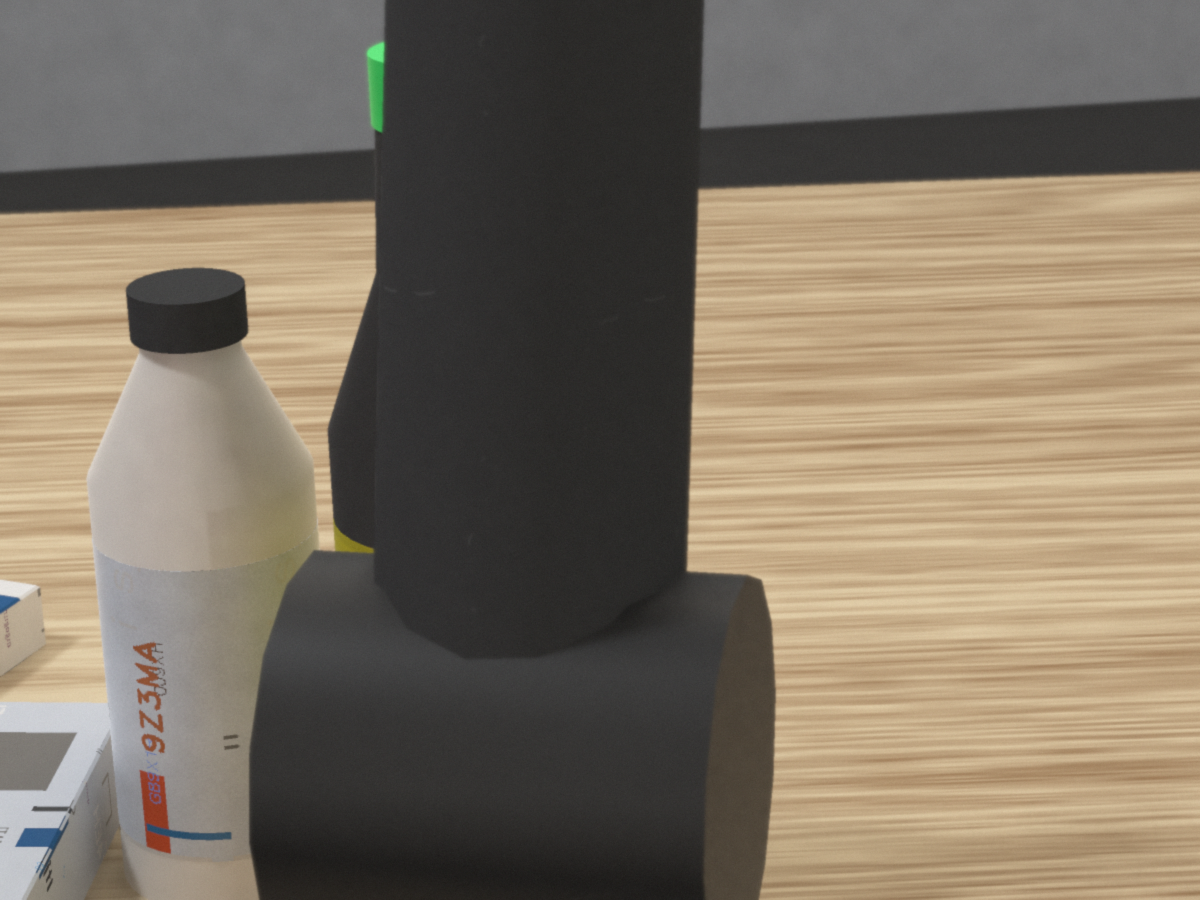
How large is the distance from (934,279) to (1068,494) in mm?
243

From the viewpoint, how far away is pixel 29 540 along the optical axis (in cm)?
107.3

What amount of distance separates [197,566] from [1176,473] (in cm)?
42.9

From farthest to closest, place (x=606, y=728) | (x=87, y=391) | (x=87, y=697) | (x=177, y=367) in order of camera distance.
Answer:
1. (x=87, y=391)
2. (x=87, y=697)
3. (x=177, y=367)
4. (x=606, y=728)

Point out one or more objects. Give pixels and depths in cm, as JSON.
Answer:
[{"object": "bottle", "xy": [192, 578], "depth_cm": 79.4}]

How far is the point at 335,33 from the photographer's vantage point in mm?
4157

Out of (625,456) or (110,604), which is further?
(110,604)

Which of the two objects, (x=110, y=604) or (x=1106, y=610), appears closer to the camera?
(x=110, y=604)

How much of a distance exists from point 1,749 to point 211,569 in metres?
0.104

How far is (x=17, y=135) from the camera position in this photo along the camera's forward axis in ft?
13.625

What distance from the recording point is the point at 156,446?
0.791m

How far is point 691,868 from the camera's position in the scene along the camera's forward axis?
1.520 feet

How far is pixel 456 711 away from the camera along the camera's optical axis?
471 millimetres

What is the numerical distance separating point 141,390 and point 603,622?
343 millimetres

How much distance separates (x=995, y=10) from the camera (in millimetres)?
4256

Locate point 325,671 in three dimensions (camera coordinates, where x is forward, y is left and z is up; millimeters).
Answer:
(477, 41, -33)

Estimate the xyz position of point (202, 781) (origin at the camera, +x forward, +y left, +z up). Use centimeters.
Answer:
(81.5, 10.3, -8.6)

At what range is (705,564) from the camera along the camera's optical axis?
103.6cm
